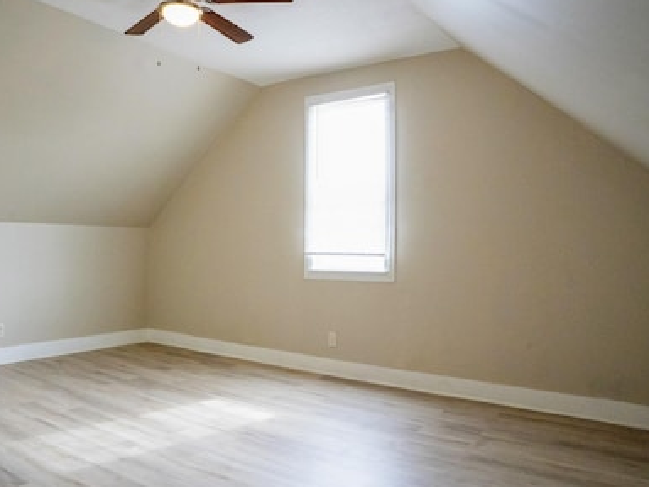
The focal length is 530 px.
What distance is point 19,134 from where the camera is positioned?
4366 mm

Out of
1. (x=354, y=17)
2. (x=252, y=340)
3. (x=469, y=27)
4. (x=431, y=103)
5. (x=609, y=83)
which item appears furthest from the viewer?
(x=252, y=340)

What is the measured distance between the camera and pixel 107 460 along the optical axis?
9.22 ft

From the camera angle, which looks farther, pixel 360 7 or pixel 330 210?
pixel 330 210

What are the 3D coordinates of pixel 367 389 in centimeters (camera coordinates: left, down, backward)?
(-35, 126, -459)

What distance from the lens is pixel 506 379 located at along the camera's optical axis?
431 cm

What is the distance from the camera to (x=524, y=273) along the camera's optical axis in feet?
14.0

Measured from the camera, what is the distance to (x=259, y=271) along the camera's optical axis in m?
5.61

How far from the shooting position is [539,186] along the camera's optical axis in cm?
424

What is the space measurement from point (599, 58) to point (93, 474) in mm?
2986

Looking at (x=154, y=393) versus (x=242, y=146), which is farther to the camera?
(x=242, y=146)

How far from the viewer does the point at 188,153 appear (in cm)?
592

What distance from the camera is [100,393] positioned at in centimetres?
412

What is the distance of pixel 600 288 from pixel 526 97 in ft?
4.98

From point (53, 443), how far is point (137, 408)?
0.81 m

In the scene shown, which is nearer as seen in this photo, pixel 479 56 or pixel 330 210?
pixel 479 56

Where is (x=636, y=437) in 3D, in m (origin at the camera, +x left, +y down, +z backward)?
(-1.99, 1.26, -3.66)

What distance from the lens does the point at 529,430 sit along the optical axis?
3.69 metres

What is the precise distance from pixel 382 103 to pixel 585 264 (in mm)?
2149

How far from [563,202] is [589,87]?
1.57 m

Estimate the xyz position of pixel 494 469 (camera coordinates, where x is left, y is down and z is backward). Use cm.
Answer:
(-91, 123, -298)

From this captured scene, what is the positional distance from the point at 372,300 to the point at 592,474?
230 centimetres

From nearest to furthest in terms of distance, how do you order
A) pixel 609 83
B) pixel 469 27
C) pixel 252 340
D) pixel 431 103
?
pixel 609 83 < pixel 469 27 < pixel 431 103 < pixel 252 340
